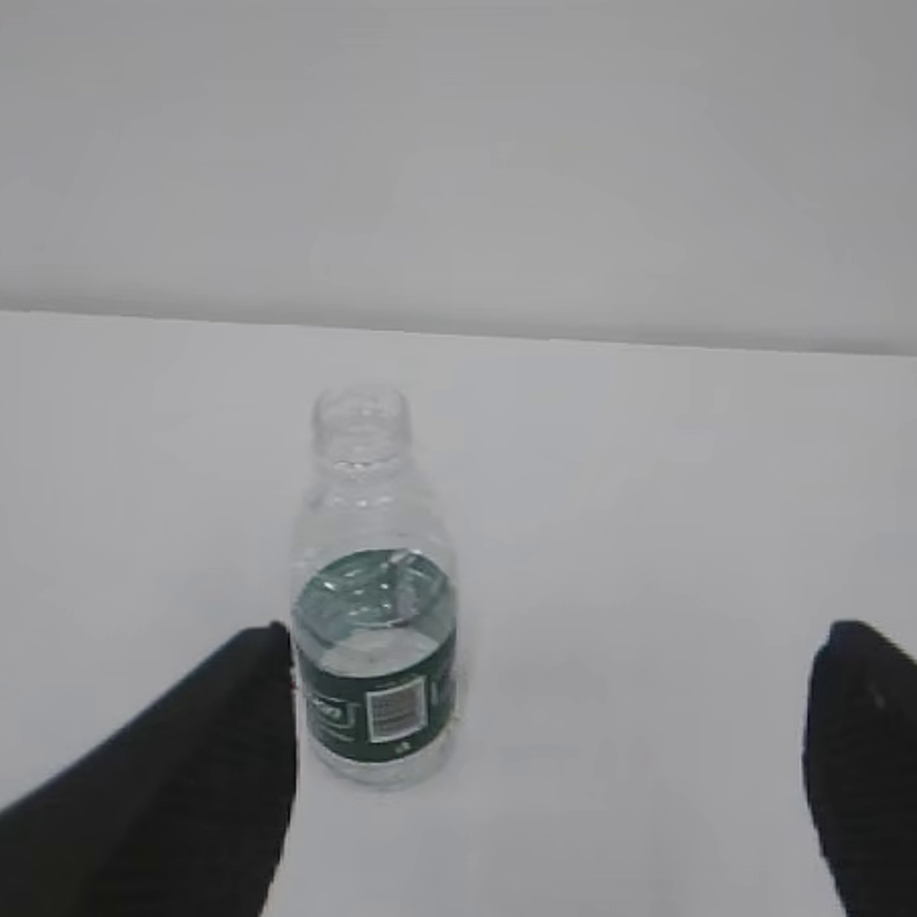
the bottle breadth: 5.3 cm
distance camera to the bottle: 31.9 cm
